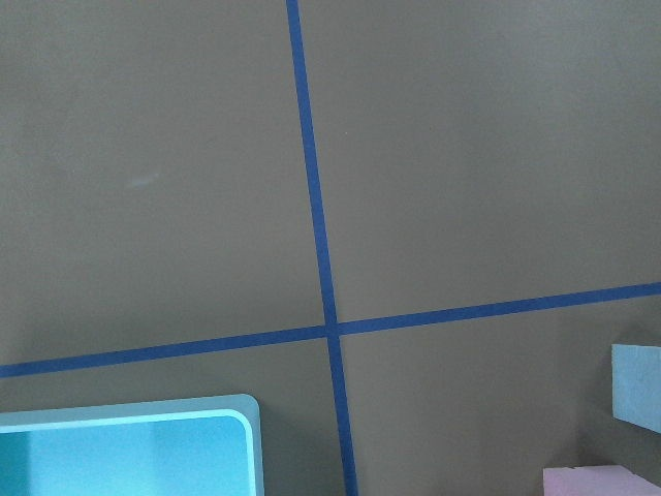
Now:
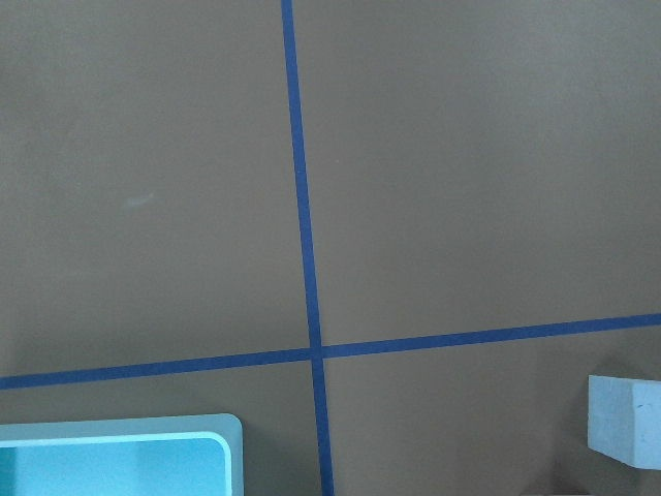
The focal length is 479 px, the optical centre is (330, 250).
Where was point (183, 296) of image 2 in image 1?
[193, 275]
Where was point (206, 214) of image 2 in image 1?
[213, 191]
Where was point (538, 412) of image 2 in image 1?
[561, 384]
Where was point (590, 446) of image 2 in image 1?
[615, 416]
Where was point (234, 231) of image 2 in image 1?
[243, 208]
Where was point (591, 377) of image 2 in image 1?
[614, 346]
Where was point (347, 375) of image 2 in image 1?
[364, 352]
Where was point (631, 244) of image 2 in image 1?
[651, 209]
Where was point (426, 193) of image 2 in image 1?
[439, 163]
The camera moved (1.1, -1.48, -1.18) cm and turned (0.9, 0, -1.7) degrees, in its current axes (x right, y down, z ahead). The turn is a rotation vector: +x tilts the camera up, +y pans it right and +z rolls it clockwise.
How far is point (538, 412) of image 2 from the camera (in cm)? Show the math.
In image 1: (561, 384)
Lens distortion: small
Without the rotation = (561, 384) rotated by (-0.9, 0, 1.7) degrees = (558, 399)
Shift in x = 558 - 538 = 20 px
Pixels from centre = 558 - 330 = 228 px
Depth = (focal length * move right - pixels from centre * move ahead) / shift = (479 * 1.1 - 228 * (-1.18)) / 20 = (526.9 - (-269.04)) / 20 = 795.94 / 20 = 39.8 cm
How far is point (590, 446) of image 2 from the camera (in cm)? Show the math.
In image 1: (615, 416)
Lens distortion: small
Without the rotation = (615, 416) rotated by (-0.9, 0, 1.7) degrees = (611, 433)
Shift in x = 611 - 590 = 21 px
Pixels from centre = 611 - 330 = 281 px
Depth = (focal length * move right - pixels from centre * move ahead) / shift = (479 * 1.1 - 281 * (-1.18)) / 21 = (526.9 - (-331.58)) / 21 = 858.48 / 21 = 40.9 cm
